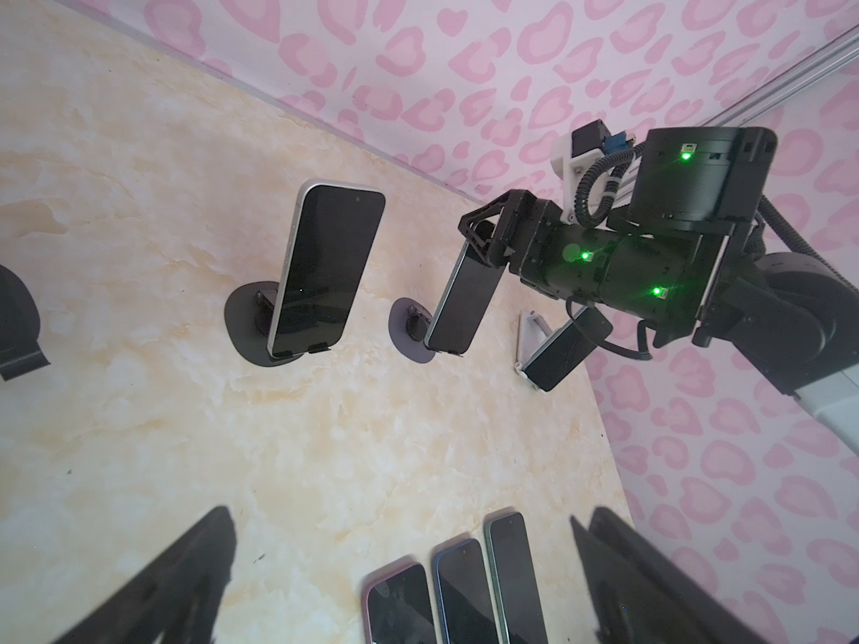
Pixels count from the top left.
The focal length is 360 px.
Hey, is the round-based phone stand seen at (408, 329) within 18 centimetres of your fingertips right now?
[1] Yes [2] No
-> [2]
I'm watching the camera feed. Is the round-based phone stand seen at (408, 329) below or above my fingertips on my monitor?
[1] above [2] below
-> [1]
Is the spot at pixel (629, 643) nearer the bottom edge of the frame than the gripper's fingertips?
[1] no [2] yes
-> [2]
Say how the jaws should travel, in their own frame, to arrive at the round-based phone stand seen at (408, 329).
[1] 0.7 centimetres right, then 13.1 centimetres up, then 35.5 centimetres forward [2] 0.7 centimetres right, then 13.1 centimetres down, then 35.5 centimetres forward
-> [2]
